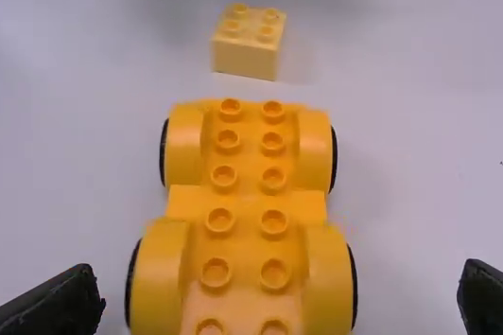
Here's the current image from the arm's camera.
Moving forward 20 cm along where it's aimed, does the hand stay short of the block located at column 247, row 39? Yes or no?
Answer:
no
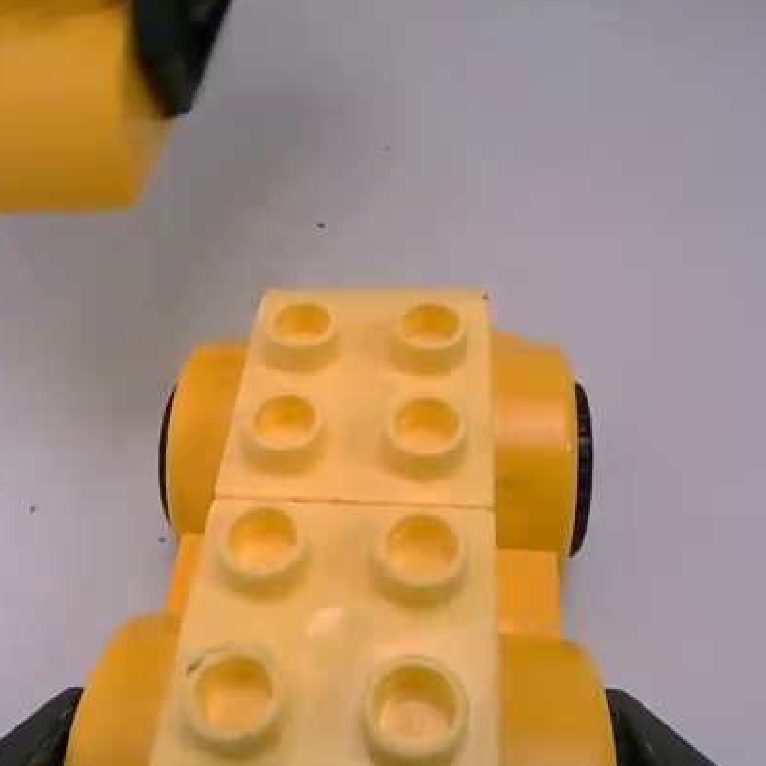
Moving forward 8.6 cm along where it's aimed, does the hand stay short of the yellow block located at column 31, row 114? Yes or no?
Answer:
no
